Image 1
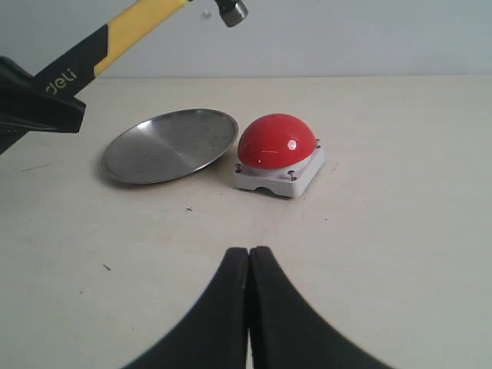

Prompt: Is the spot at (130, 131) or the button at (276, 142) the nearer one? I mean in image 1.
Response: Should be the button at (276, 142).

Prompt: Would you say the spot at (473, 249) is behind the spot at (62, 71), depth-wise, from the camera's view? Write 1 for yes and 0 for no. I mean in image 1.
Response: 1

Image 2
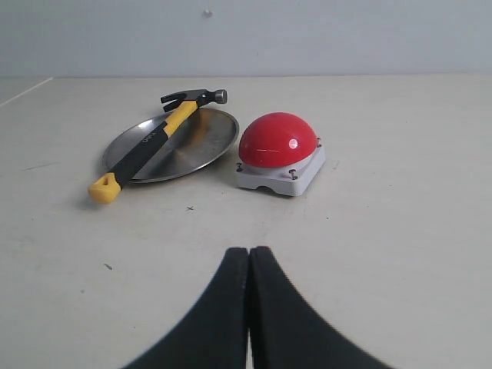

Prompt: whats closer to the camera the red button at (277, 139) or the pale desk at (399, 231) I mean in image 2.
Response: Going with the pale desk.

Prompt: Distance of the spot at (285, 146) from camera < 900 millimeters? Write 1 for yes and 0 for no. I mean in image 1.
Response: 1

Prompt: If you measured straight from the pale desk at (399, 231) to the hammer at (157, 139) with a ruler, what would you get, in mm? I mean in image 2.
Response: Best guess: 327 millimeters.

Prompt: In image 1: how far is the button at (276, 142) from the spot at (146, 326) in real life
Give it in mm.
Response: Roughly 221 millimeters in a straight line.

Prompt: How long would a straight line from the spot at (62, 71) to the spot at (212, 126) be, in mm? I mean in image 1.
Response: ~342 millimeters

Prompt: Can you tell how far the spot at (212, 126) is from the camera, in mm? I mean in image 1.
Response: It's about 606 millimeters away.

